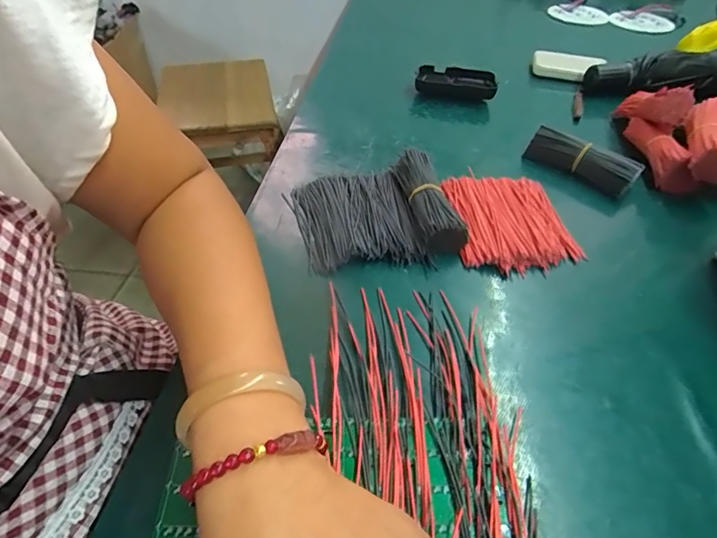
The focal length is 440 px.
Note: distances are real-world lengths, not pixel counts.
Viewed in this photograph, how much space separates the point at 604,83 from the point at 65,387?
0.715 m

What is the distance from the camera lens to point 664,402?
301mm

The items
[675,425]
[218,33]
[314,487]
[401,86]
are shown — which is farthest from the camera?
[218,33]

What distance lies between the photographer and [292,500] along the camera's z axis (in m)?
0.175

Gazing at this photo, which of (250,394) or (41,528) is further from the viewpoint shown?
(41,528)

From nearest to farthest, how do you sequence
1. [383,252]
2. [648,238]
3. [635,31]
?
[383,252] → [648,238] → [635,31]

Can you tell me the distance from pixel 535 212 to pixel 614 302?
10.8 cm

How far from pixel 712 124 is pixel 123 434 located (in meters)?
0.595

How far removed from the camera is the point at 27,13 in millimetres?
180

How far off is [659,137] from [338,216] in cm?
36.8

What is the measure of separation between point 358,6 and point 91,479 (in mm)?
1417

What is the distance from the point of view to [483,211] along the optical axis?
1.385 ft

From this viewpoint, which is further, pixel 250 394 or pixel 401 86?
pixel 401 86

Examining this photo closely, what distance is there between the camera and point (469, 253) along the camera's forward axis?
38.7 centimetres

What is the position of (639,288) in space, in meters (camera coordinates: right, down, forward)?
(0.247, 0.017, 0.390)

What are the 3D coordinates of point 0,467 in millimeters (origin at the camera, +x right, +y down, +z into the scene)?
(-193, 107, 239)

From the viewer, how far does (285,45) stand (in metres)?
1.571

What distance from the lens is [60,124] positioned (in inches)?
8.13

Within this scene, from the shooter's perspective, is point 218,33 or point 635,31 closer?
point 635,31

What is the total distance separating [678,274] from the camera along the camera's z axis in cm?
39.9

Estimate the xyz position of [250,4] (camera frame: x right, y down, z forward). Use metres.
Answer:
(-0.372, -0.909, 1.525)

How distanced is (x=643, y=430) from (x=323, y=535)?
231 mm

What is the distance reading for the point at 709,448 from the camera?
278 mm
